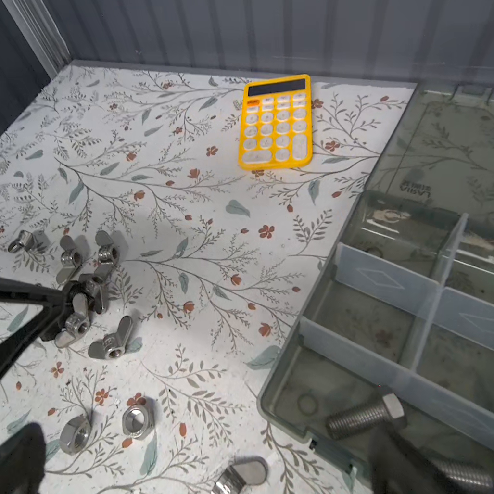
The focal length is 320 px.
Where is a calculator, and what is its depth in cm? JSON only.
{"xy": [276, 136], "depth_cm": 39.3}
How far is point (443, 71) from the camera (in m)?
0.402
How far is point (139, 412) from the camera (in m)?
0.278
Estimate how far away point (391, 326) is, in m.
0.268
